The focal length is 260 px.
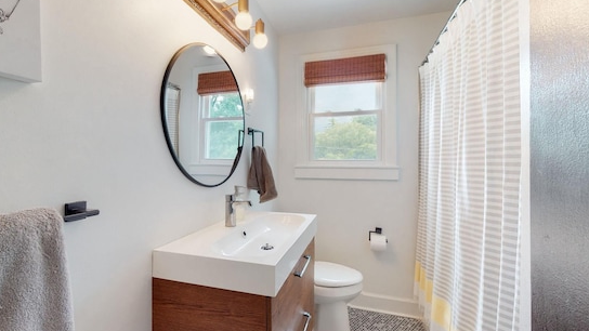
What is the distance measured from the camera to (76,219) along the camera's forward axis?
69cm

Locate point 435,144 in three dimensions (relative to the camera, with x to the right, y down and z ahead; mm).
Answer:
(918, -139, 1709)

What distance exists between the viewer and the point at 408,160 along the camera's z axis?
222cm

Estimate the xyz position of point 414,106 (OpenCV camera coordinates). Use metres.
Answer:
(1.00, -0.50, 2.20)

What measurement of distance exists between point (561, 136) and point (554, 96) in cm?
9

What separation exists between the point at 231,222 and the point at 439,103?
152cm

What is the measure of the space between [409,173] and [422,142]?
0.30 meters

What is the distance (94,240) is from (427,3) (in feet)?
8.32

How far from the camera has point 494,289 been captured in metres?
0.97

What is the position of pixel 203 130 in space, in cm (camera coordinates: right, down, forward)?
(-47, -18, 128)

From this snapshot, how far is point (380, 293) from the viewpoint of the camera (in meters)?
2.26

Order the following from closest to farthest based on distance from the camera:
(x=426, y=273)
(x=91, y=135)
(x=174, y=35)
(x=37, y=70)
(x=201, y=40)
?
1. (x=37, y=70)
2. (x=91, y=135)
3. (x=174, y=35)
4. (x=201, y=40)
5. (x=426, y=273)

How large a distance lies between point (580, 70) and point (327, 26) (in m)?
2.13

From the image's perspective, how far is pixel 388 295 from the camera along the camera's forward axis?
2247mm

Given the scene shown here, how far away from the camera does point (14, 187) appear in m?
0.58

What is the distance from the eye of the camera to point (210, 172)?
1352 millimetres

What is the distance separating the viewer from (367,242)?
229 cm

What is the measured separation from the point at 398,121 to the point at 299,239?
5.03 ft

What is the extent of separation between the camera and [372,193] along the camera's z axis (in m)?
2.27

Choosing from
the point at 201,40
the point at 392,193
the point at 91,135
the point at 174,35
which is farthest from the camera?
the point at 392,193

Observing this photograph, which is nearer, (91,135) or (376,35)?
(91,135)

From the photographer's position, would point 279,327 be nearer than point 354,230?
Yes

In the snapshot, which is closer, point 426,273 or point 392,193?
point 426,273
